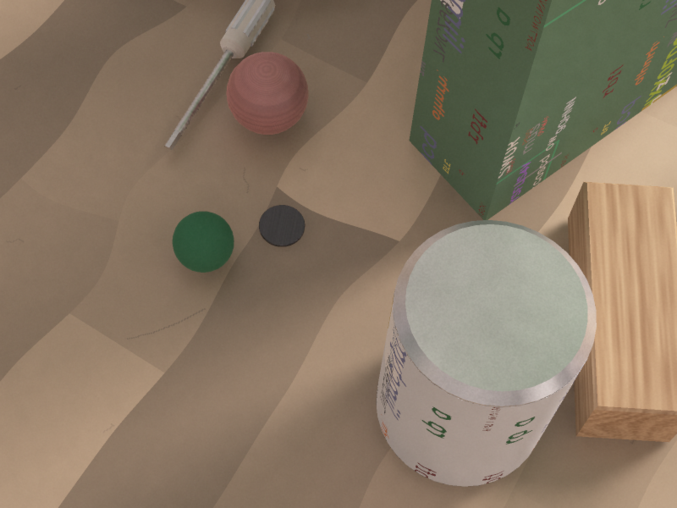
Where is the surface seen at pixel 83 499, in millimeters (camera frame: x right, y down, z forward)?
(-108, 104, 494)

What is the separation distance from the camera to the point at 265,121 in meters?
0.55

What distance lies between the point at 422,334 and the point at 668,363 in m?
0.13

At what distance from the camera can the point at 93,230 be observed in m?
0.55

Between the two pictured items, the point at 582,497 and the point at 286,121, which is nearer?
the point at 582,497

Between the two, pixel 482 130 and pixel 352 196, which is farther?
pixel 352 196

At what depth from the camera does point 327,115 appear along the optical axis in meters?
0.59

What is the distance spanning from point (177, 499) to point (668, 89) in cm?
31.8

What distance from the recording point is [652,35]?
515 mm

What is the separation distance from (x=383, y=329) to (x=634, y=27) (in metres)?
0.17

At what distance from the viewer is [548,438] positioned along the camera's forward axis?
513 millimetres

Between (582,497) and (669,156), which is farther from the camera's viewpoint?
(669,156)

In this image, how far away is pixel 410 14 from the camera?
0.62 m

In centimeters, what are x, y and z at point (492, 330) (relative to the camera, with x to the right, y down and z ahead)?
(5.5, 2.7, 41.5)

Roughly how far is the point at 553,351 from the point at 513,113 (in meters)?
0.12

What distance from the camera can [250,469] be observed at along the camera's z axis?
50.2cm

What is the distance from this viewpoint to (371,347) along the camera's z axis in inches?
20.85
